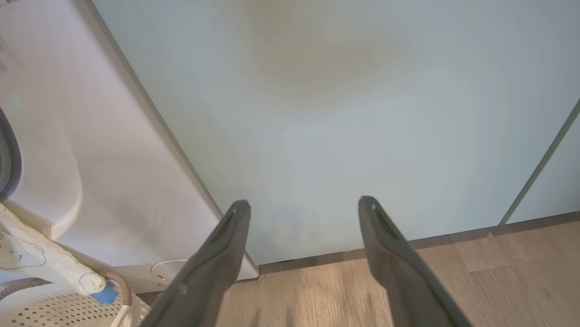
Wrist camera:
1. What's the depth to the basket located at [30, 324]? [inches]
approximately 18 inches
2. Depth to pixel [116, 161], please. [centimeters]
approximately 26 centimeters
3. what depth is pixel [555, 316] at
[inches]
approximately 15 inches
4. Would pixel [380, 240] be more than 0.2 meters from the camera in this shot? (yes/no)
no
